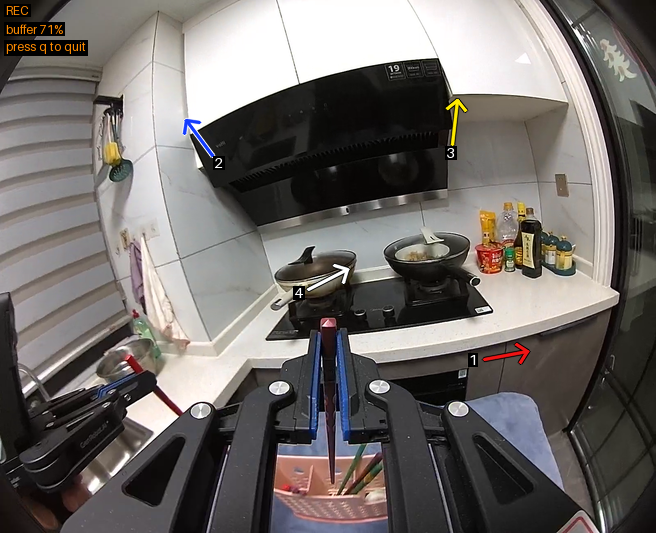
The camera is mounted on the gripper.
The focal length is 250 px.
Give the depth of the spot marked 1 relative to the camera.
22.7 inches.

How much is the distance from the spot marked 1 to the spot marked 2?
56.9 inches.

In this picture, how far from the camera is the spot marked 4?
35.3 inches.

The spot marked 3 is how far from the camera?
23.8 inches.

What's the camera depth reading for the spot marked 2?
29.2 inches.

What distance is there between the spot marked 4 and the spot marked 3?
28.3 inches.

